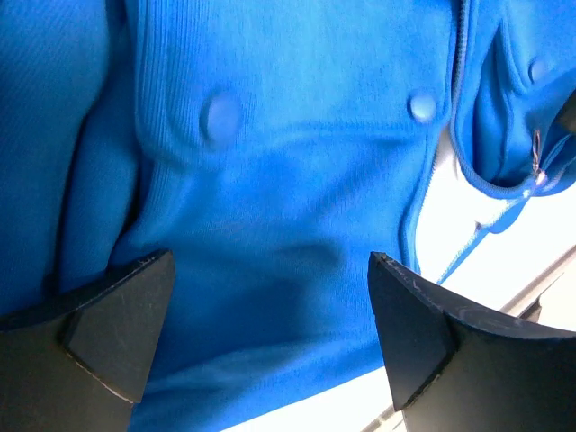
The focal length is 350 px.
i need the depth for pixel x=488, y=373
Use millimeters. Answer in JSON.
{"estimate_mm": 62}
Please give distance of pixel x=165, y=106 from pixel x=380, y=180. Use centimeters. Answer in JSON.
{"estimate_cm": 10.9}
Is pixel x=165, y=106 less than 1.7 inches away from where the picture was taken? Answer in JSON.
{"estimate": false}
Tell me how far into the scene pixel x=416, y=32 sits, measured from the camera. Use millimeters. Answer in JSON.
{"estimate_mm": 156}
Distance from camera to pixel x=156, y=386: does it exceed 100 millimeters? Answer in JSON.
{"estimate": true}
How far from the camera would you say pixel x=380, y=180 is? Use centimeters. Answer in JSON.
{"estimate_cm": 17.1}
